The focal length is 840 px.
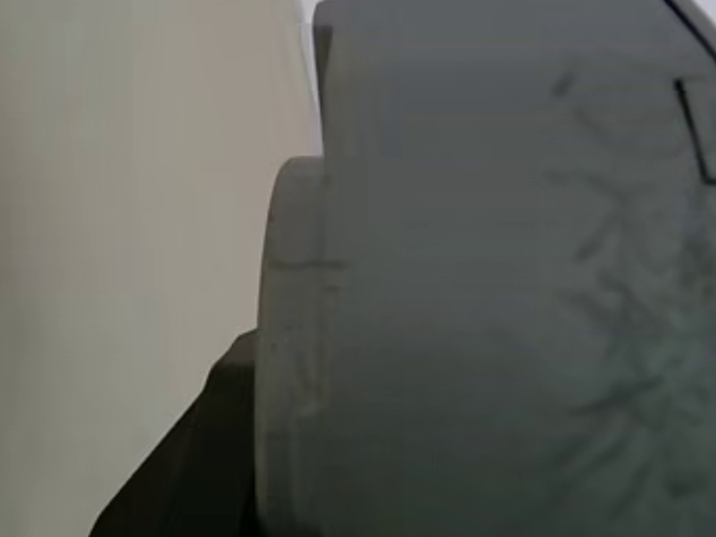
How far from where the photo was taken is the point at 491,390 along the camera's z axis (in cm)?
5.8

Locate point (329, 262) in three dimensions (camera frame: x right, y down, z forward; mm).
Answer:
(-2, 0, 61)

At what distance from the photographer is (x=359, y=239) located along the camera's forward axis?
0.202ft

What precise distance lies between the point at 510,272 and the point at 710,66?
0.03 m

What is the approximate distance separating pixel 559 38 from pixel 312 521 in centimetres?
4.4

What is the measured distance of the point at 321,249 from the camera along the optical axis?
6.2 centimetres

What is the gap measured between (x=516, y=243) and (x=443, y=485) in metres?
0.02

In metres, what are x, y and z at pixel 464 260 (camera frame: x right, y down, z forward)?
(0.008, -0.001, 0.060)

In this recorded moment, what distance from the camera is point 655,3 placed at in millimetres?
73

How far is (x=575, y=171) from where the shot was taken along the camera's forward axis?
0.204 feet

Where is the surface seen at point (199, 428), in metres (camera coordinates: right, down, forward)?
(-0.014, 0.014, 0.076)

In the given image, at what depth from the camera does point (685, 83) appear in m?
0.07

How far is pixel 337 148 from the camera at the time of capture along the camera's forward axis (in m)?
0.07

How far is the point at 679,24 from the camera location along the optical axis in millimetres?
70

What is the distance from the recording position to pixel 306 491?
6.1 cm

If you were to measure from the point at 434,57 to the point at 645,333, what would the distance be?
0.03m

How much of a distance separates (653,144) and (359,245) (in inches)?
0.94
